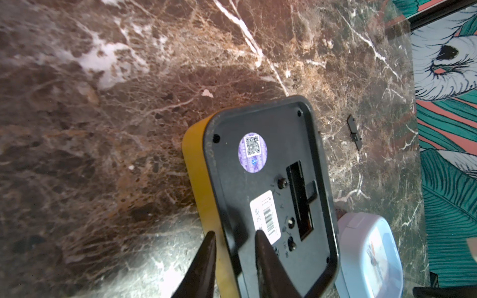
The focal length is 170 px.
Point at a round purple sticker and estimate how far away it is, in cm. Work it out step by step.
Position in the image: (252, 146)
Endpoints: (252, 132), (252, 172)
Apparent size = 172 − 132 = 40 px
Real size ≈ 2.4 cm
Depth = focal length × real size / apparent size = 170 × 2.4 / 40 = 10.2 cm
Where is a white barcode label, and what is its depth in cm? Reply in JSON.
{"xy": [262, 204], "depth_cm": 10.7}
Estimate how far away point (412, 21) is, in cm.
51.6
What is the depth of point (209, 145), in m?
0.083
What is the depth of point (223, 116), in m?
0.088
